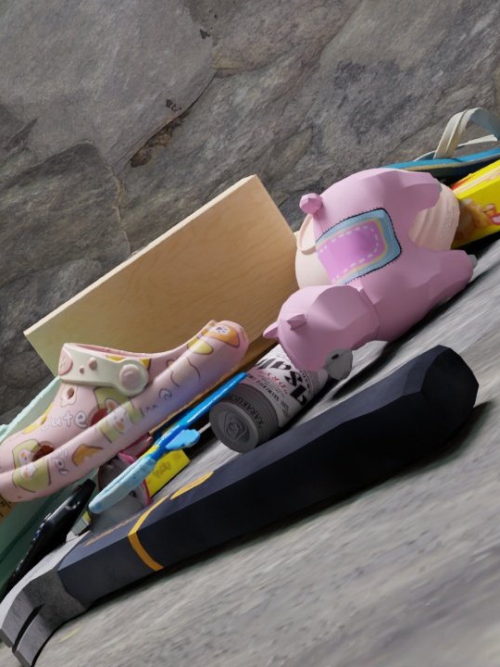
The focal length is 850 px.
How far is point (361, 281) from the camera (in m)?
0.53
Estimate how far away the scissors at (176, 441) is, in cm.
51.3
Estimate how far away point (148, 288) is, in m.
0.74
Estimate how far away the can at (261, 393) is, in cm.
57.9
